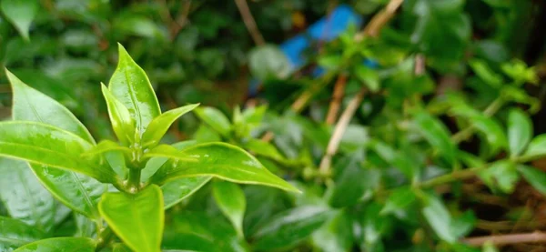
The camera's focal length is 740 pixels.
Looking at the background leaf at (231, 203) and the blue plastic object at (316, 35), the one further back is the blue plastic object.
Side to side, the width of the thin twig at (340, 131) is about 0.9 centimeters.
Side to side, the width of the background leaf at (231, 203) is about 1.7 centimeters.
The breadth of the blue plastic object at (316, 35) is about 9.4 centimeters.
